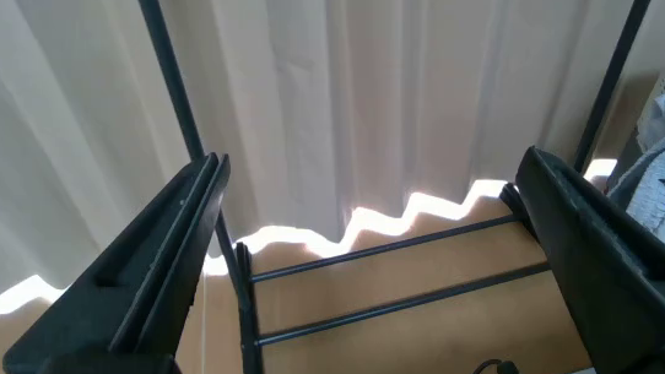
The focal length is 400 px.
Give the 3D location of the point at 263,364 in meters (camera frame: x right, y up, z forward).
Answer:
(-0.140, -0.362, 0.828)

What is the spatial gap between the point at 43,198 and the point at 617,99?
53.54 inches

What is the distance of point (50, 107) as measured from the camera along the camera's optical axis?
2.367ft

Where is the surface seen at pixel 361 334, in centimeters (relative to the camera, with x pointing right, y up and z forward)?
(6.2, -31.4, 86.3)

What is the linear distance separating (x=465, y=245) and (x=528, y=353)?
0.29 meters

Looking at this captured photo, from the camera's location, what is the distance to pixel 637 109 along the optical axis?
1.01 meters

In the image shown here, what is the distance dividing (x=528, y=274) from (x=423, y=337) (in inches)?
12.03

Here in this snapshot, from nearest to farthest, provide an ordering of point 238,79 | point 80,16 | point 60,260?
point 80,16 → point 238,79 → point 60,260

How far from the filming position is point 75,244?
968mm

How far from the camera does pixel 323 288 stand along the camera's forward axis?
37.66 inches

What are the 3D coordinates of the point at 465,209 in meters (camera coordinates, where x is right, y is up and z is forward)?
(0.367, -0.059, 1.099)

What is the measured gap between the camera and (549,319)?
856 millimetres

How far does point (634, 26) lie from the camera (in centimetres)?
65.5

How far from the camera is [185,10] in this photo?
0.67 meters

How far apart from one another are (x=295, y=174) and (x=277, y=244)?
0.750ft

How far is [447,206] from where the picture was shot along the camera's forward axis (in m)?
1.10

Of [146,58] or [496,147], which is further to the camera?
[496,147]

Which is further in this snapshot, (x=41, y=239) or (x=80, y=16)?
(x=41, y=239)

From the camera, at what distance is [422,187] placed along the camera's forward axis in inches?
41.98

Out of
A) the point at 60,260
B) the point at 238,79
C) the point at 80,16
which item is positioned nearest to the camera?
the point at 80,16

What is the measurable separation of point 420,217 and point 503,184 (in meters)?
0.26

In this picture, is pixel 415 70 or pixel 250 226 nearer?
pixel 415 70

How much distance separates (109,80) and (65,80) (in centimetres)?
6.6
